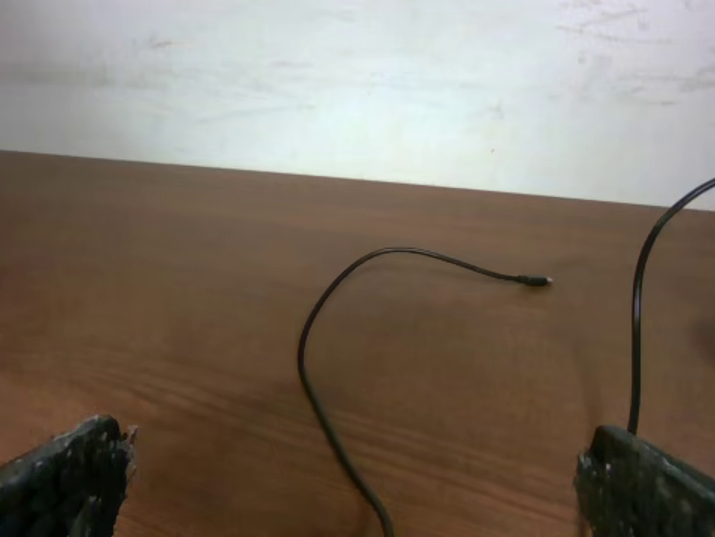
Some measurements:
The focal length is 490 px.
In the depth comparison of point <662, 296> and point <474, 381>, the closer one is point <474, 381>.
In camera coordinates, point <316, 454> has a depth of 287 mm.
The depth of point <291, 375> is 345 mm.
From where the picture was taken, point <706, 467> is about 266 mm away.
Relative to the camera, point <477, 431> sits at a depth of 294 mm.
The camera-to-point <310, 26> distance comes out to 581 mm.
